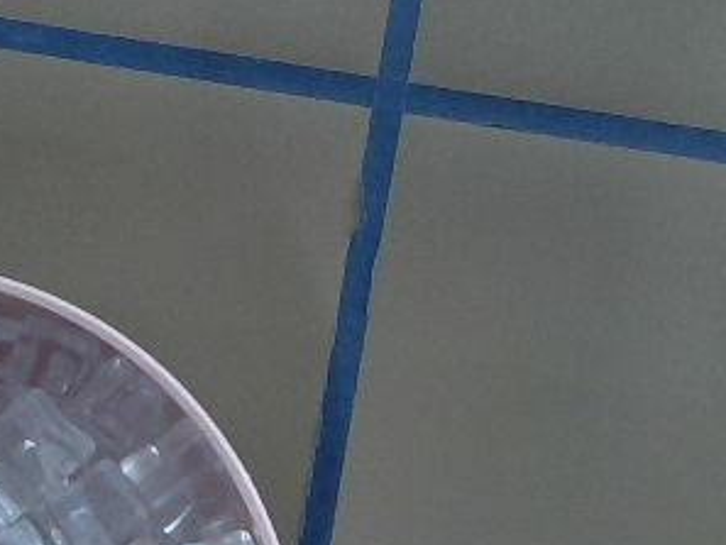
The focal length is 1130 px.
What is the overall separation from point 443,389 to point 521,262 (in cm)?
4.8

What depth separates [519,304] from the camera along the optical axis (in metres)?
0.37

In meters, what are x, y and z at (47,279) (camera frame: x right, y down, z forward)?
(-0.103, 0.002, 0.366)

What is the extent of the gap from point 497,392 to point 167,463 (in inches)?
4.47

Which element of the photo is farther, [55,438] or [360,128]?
[360,128]

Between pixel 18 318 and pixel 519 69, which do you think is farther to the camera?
pixel 519 69

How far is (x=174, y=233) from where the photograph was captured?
0.37 m

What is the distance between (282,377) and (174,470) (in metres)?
0.07

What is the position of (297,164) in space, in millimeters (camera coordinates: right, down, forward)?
(-21, -35, 365)

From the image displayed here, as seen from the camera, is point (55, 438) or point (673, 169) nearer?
point (55, 438)

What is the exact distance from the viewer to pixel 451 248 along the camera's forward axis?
366mm

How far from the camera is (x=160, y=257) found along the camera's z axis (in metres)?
0.37

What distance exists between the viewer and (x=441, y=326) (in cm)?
36.7

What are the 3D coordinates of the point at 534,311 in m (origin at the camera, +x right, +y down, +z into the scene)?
(0.054, 0.012, 0.367)

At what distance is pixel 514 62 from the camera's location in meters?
0.36

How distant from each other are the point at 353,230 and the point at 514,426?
0.08m

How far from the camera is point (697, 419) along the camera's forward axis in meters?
0.37

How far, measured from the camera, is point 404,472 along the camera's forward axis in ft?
1.21

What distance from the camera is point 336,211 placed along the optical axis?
1.199 feet

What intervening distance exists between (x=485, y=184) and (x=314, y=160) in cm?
5.6

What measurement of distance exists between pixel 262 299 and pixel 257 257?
14mm
